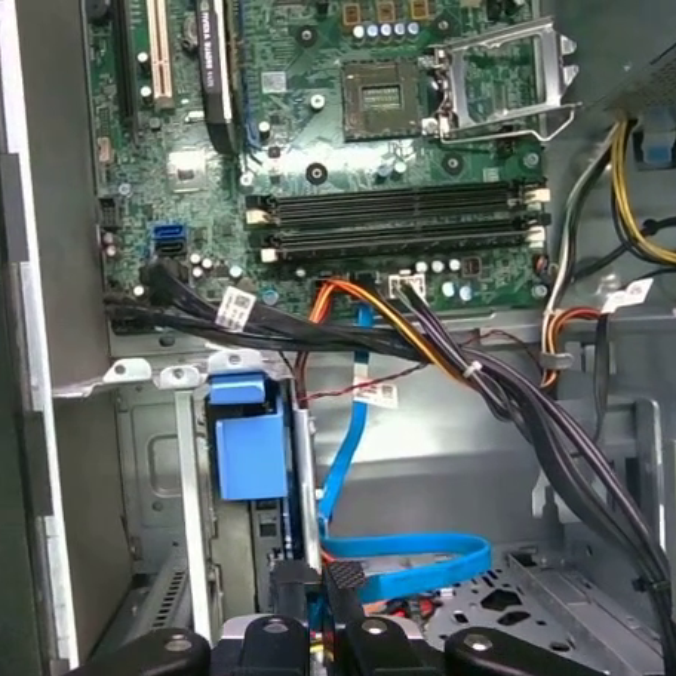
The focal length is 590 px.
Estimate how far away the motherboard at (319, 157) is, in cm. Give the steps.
Real size ≈ 24.6 cm
Edge pixels: (95, 157), (543, 157)
Size in pixels = 543 − 95 = 448 px
Depth = focal length × real size ÷ size in pixels = 590 × 24.6 ÷ 448 = 32.4 cm
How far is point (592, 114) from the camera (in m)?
0.298
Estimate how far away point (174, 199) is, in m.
0.324
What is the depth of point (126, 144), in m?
0.322
